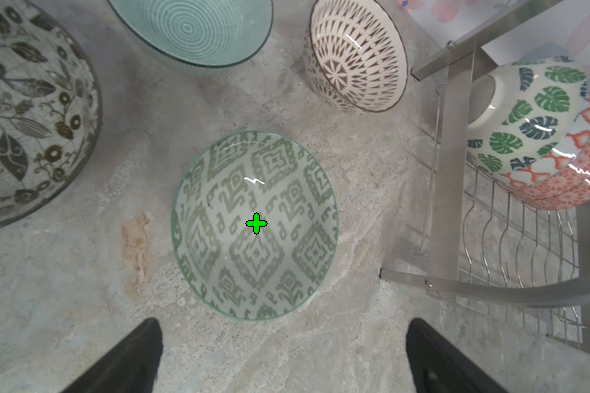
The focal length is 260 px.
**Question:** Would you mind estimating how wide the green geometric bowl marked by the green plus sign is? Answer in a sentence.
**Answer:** To fit around the green geometric bowl marked by the green plus sign, the fingers should spread 4.7 inches.

